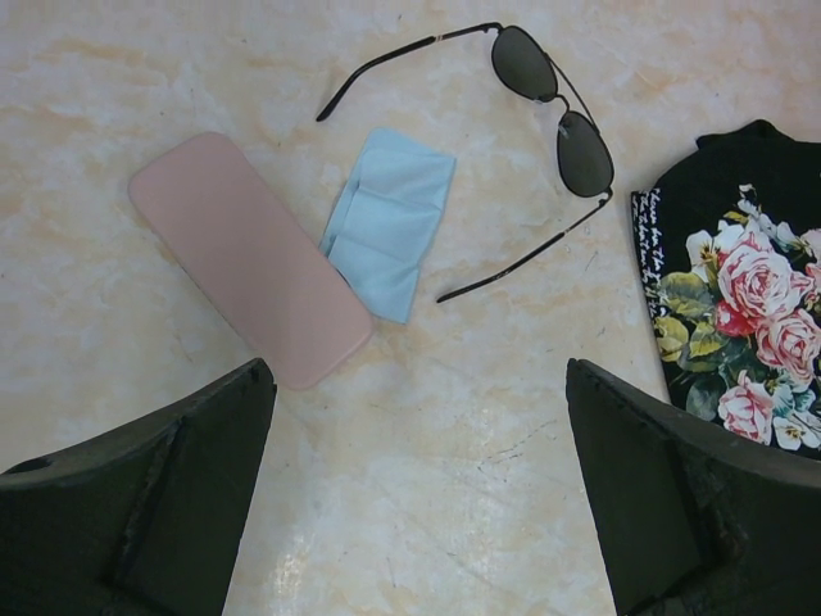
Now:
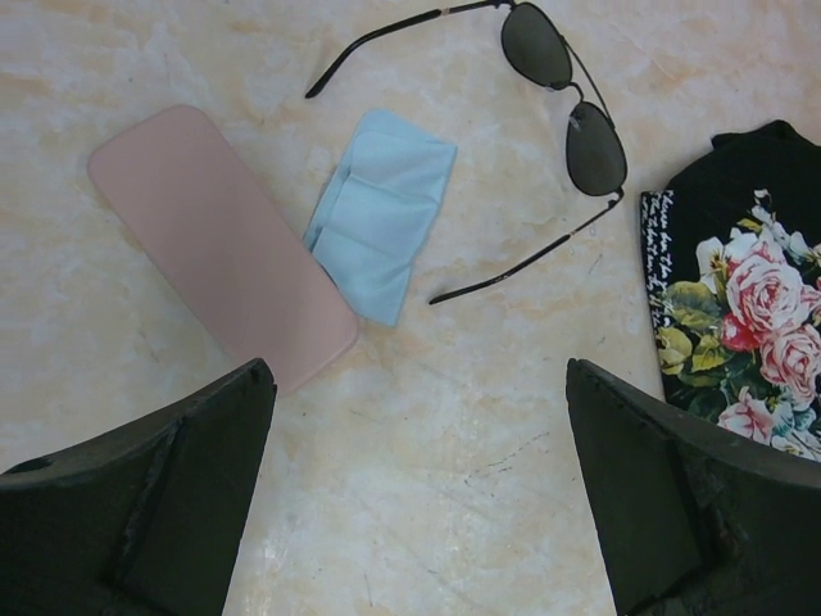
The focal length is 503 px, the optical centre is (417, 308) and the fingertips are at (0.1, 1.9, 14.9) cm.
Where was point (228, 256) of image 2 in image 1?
[253, 263]
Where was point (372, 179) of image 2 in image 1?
[380, 190]
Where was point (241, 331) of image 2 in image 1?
[266, 331]
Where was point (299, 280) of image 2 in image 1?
[317, 284]
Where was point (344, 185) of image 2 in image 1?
[354, 197]
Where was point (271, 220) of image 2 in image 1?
[290, 229]
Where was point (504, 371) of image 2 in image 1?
[510, 363]
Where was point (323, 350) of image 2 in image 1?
[340, 348]
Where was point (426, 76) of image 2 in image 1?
[425, 96]
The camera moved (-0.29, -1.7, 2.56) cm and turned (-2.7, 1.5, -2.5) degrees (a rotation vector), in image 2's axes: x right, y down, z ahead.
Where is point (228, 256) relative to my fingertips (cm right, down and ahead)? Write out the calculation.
Match in image 1: (253, 263)
Lens distortion: small
With the camera's turn undone = (253, 263) rotated by (2.7, -1.5, 2.5) degrees = (240, 231)
Disparity in y = 231 - 256 = -25 px
Pixels from centre = 231 - 308 = -77 px
Depth = (focal length * move down - pixels from centre * move ahead) / disparity = (503 * (-1.7) - (-77) * 2.56) / (-25) = (-855.1 - (-197.12)) / (-25) = -657.98 / (-25) = 26.3 cm
Right of the camera = (x - centre x) * depth / focal length = (228 - 417) * 26.3 / 503 = -9.9 cm
Down from the camera = (y - centre y) * depth / focal length = (256 - 308) * 26.3 / 503 = -2.7 cm
Offset = (right, down, depth) - fingertips = (-9.9, -2.7, 26.3) - (0.1, 1.9, 14.9) = (-10.0, -4.6, 11.4) cm
Would closing now pinch that exact spot? no
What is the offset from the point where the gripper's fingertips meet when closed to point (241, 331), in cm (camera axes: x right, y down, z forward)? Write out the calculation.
Match in image 1: (266, 331)
Lens distortion: small
With the camera's turn undone = (266, 331) rotated by (2.7, -1.5, 2.5) degrees = (251, 300)
Disparity in y = 300 - 331 = -31 px
Pixels from centre = 300 - 308 = -8 px
Depth = (focal length * move down - pixels from centre * move ahead) / disparity = (503 * (-1.7) - (-8) * 2.56) / (-31) = (-855.1 - (-20.48)) / (-31) = -834.62 / (-31) = 26.9 cm
Right of the camera = (x - centre x) * depth / focal length = (241 - 417) * 26.9 / 503 = -9.4 cm
Down from the camera = (y - centre y) * depth / focal length = (331 - 308) * 26.9 / 503 = 1.2 cm
Offset = (right, down, depth) - fingertips = (-9.4, 1.2, 26.9) - (0.1, 1.9, 14.9) = (-9.5, -0.7, 12.0) cm
Would closing now pinch that exact spot? no
